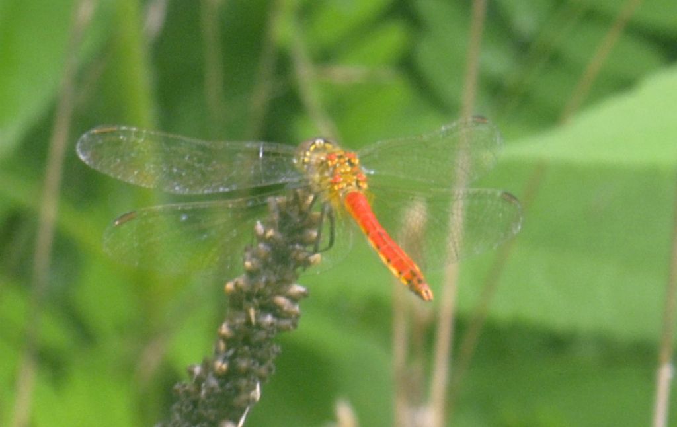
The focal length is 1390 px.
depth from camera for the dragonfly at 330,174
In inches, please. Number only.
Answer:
6.8
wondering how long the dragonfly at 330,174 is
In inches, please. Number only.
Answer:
2.2
